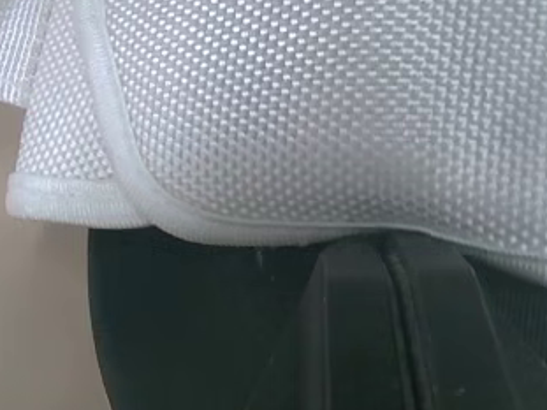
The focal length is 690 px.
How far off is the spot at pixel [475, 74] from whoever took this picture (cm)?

8.4 centimetres

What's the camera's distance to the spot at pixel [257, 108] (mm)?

94 millimetres

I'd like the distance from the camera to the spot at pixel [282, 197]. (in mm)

92 millimetres

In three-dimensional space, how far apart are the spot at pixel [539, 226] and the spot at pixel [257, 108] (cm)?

4.0 centimetres

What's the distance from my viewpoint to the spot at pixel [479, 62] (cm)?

8.4 centimetres

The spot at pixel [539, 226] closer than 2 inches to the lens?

no

